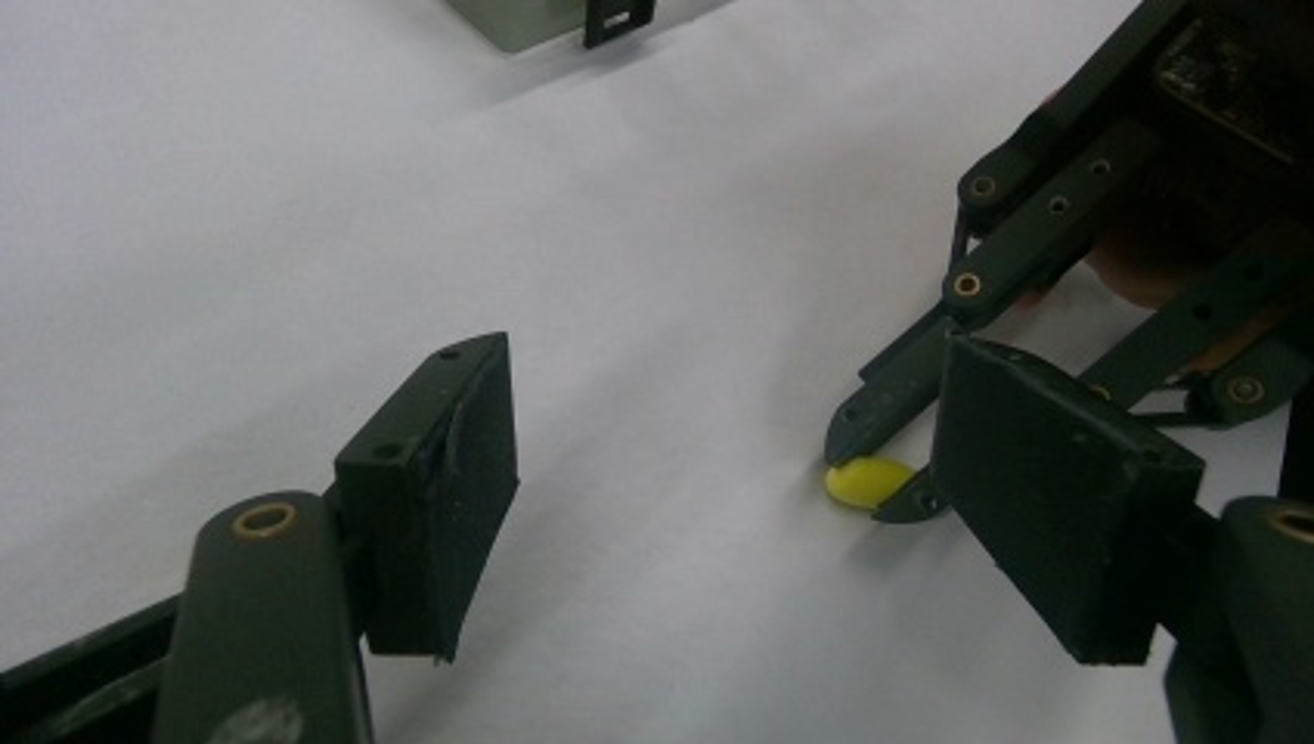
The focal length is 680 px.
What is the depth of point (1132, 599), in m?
0.071
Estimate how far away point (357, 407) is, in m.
0.135
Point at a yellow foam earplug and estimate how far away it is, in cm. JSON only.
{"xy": [869, 478], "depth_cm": 15.3}
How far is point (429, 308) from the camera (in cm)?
15.0
